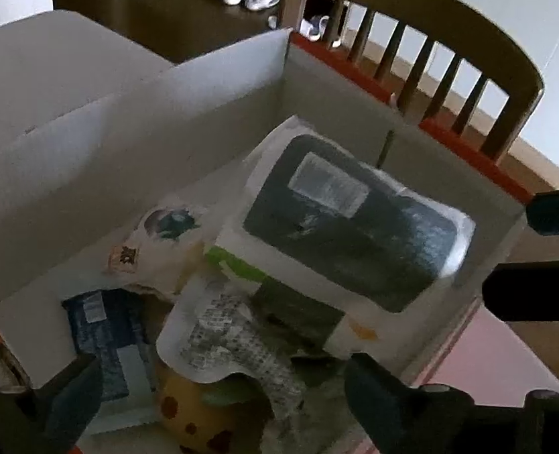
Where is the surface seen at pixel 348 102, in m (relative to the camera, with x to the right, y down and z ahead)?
(0.048, -0.085, 0.338)

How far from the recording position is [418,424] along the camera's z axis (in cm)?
8.5

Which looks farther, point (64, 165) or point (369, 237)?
point (64, 165)

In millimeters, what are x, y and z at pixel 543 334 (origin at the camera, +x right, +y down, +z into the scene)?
(769, 297, 1291)

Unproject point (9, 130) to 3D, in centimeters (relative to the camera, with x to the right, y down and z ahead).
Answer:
(-22.8, -8.5, 38.0)

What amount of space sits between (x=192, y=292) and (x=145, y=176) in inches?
4.57

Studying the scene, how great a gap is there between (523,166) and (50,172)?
1.823 m

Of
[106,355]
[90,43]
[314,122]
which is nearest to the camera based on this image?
[106,355]

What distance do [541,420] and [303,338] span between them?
18.6 cm

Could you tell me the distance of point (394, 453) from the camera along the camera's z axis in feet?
0.246

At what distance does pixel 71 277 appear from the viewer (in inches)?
11.77

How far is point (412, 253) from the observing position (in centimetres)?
22.2

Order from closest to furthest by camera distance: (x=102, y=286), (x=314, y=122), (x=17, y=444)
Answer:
(x=17, y=444), (x=102, y=286), (x=314, y=122)

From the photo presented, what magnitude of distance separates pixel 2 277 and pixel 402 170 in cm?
26.5

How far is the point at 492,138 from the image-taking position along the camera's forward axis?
0.704 meters

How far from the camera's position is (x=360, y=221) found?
223mm

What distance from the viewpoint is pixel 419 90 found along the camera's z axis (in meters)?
1.861

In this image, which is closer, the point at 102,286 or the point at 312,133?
the point at 312,133

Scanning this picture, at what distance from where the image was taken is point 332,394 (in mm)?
272

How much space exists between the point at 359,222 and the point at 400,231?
1.9cm

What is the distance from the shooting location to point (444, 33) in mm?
695

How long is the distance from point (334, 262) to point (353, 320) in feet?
0.109

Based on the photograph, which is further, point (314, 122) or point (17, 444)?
point (314, 122)
